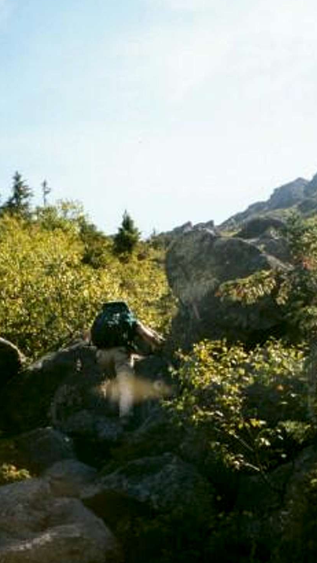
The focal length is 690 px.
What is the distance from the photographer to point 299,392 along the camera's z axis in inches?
495

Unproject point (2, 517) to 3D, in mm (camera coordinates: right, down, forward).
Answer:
(-2706, 4092, 11897)

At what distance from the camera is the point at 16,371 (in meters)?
20.5

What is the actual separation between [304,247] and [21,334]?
16987 millimetres

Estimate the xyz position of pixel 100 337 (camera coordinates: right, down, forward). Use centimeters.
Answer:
(-144, 139, 1722)

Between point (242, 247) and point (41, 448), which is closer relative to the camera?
point (41, 448)

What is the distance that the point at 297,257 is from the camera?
42.9 ft

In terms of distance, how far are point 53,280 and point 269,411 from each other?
57.2 ft

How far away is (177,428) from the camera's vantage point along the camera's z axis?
14.0 meters

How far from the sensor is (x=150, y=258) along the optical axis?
5423 centimetres

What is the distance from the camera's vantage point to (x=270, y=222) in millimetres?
35909

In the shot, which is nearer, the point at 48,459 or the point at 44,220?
the point at 48,459

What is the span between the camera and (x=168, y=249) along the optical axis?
24.4 metres

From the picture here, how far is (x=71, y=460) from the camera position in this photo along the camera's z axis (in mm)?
14981

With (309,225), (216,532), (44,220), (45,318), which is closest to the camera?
(216,532)

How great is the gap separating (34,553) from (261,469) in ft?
12.7

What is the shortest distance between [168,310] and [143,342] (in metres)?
10.1

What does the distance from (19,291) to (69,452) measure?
15.3m

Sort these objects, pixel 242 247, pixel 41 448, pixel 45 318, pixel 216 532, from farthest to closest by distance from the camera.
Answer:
pixel 45 318 > pixel 242 247 > pixel 41 448 > pixel 216 532

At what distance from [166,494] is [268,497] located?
6.06ft

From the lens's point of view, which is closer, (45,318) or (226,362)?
(226,362)

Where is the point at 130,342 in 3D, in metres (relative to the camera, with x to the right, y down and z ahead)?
(-0.71, 1.55, 17.55)

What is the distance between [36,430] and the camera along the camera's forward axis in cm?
1661
